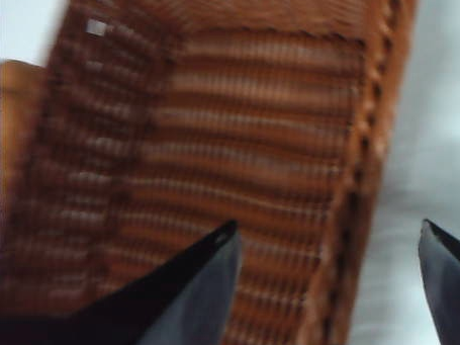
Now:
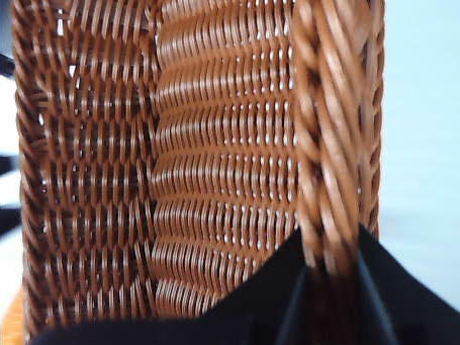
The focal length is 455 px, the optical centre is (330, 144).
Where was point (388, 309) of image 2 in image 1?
on the gripper
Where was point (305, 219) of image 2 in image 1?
moved
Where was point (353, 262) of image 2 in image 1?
moved
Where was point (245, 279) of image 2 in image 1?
on the gripper
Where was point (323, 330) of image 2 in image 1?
moved
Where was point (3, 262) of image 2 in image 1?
out of view
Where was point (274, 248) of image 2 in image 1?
on the gripper
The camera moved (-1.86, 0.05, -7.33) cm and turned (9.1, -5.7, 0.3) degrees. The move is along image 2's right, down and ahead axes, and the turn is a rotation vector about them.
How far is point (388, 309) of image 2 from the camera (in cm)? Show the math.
Match in image 1: it moves with the camera, so can't triangulate
Depth ≈ 8.6 cm
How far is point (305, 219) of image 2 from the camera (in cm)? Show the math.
Match in image 1: it moved, so can't triangulate
Depth ≈ 11.4 cm
